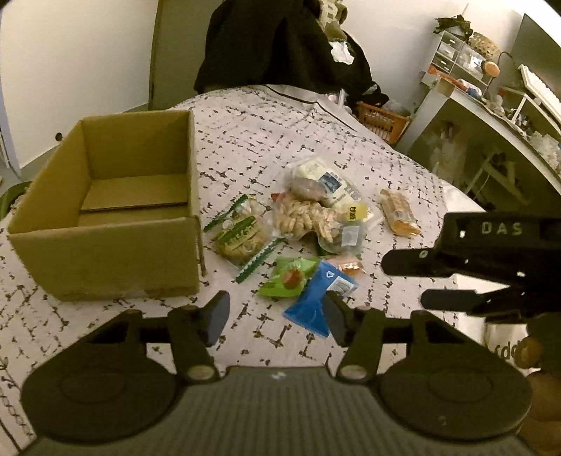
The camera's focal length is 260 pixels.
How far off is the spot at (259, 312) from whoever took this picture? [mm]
The image puts the spot at (259, 312) at a depth of 226 millimeters.
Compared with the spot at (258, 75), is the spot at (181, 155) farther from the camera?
nope
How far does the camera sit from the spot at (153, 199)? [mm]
Measured from the camera, the spot at (153, 199) is 293 millimeters away.
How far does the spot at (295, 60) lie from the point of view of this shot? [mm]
The spot at (295, 60) has a depth from the camera of 525 millimeters.
